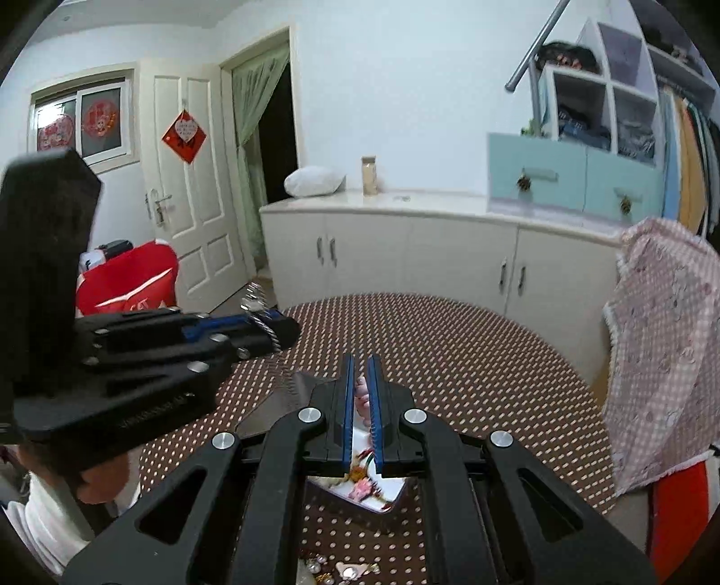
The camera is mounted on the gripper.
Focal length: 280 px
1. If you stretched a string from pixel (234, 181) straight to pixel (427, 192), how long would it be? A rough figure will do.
roughly 160 cm
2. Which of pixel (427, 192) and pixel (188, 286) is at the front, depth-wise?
pixel (427, 192)
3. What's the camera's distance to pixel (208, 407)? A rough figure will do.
roughly 8 cm
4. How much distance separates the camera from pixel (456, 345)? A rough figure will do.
roughly 37 cm
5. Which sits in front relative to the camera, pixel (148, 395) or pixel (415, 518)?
pixel (148, 395)
